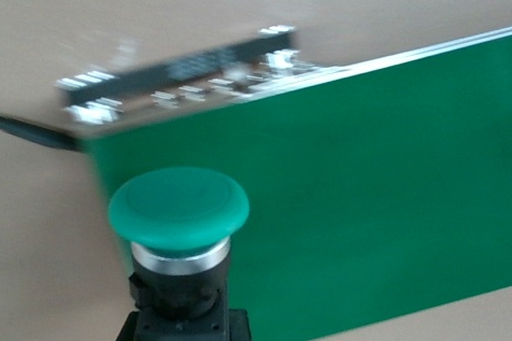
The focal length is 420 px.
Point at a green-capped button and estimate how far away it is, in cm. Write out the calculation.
Pixel: (181, 209)
Edge pixels: (109, 209), (247, 209)
Apparent size = 247 − 109 = 138 px
Real size ≈ 4.2 cm
Distance = focal length × real size / apparent size = 420 × 4.2 / 138 = 12.8 cm
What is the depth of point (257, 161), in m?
0.211
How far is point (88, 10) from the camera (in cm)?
24.2
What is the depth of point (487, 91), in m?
0.212
